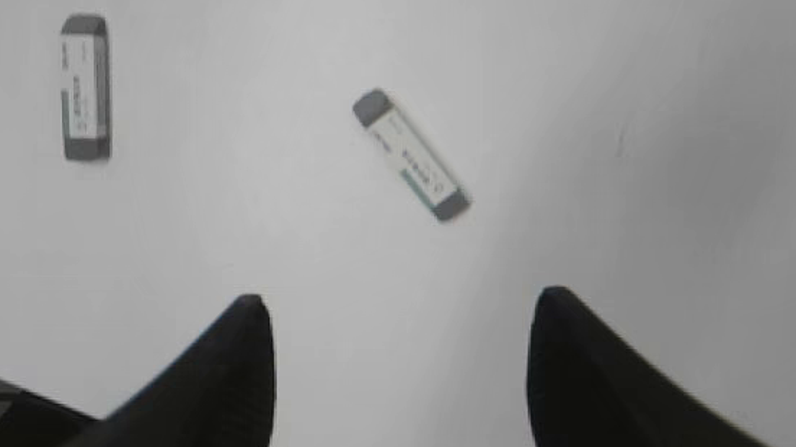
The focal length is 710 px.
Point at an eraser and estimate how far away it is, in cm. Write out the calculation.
Location: (408, 153)
Edges: (363, 96), (456, 215)
Size in pixels = √((456 − 363)² + (215 − 96)²) = 151 px
True size ≈ 6.4 cm
Depth = focal length × true size ÷ size in pixels = 710 × 6.4 ÷ 151 = 30.1 cm
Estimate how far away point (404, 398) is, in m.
0.321
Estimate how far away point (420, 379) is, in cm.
31.9
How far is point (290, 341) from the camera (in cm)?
32.2
